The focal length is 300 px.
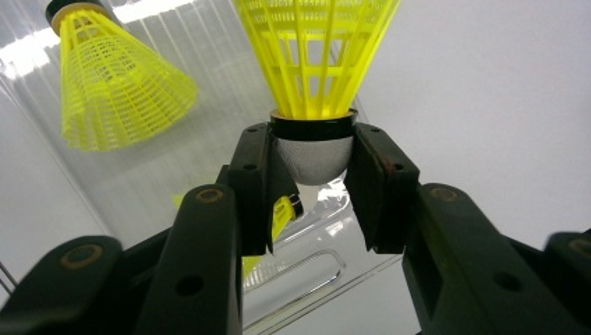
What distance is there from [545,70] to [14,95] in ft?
1.188

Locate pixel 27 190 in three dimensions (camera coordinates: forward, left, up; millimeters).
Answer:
(175, 156, -13)

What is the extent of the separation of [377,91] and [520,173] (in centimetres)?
14.6

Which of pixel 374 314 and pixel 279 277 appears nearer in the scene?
pixel 279 277

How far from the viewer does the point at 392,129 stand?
217 mm

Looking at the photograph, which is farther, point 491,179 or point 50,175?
point 491,179

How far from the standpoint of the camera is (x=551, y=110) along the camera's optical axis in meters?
0.244

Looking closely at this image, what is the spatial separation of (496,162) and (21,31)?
0.326 m

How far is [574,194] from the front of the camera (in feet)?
0.865

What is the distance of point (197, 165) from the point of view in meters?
0.192

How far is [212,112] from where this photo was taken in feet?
0.619

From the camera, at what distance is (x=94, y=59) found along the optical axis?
0.129 meters

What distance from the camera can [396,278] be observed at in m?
0.237

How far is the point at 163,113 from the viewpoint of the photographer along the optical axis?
0.579 feet

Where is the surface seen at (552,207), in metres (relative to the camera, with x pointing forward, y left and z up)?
(0.260, -0.223, -0.034)

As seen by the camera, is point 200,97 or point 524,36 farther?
point 524,36

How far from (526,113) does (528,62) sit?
40 mm
